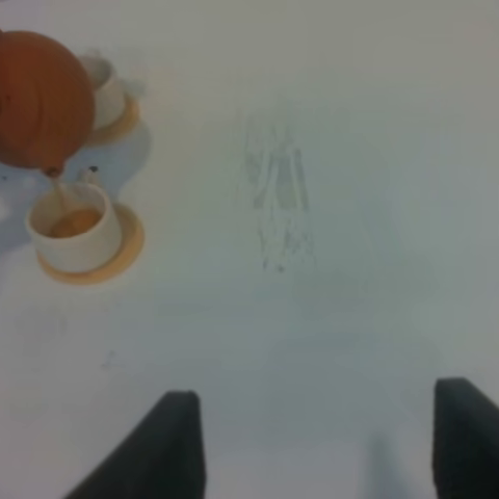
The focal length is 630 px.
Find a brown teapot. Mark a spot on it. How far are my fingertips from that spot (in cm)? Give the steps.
Where the fingertips would meet: at (302, 408), depth ~ 12.0 cm
Brown teapot: at (24, 88), depth ~ 33.5 cm
Forward = object depth - fingertip depth = 33.5 - 12.0 = 21.5 cm
Right of the fingertips ~ -14.1 cm
Down from the fingertips ~ -11.5 cm
Distance = sqrt(forward**2 + right**2 + down**2) = sqrt(21.5**2 + (-14.1)**2 + (-11.5)**2) = 28.2 cm
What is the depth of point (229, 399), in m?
0.383
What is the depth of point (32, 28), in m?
0.633
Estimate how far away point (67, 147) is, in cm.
35.9
